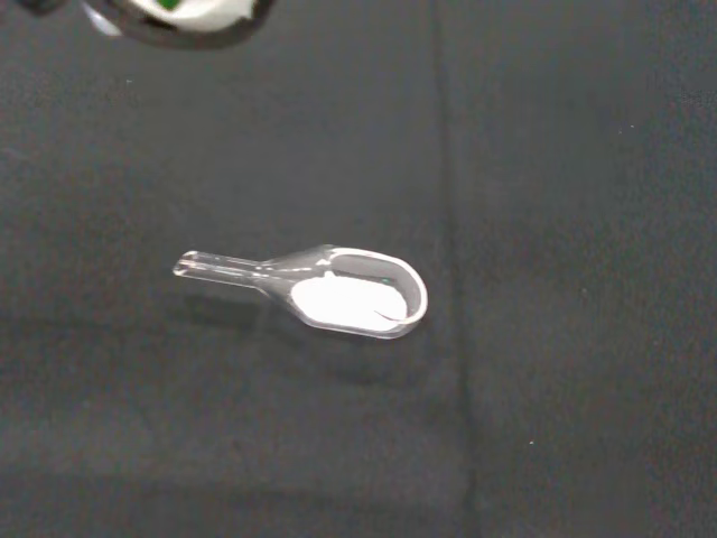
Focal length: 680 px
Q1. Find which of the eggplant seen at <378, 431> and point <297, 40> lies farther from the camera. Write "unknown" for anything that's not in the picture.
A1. unknown

